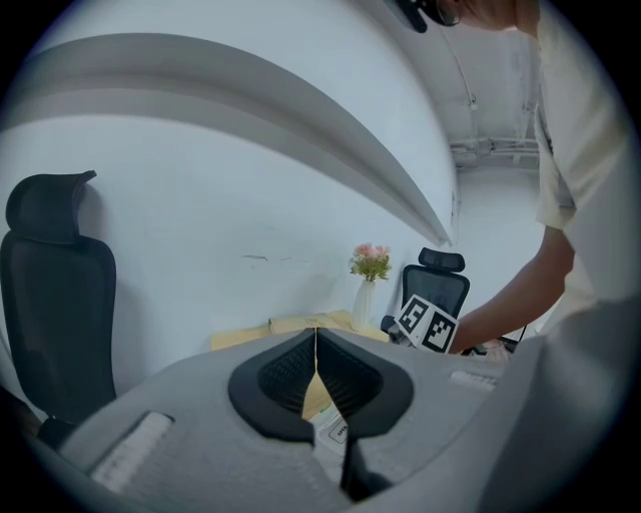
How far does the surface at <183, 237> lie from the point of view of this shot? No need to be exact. About 0.32 m.
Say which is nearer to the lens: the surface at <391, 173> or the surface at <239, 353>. The surface at <239, 353>.
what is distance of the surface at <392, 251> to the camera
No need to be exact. About 1.01 m.
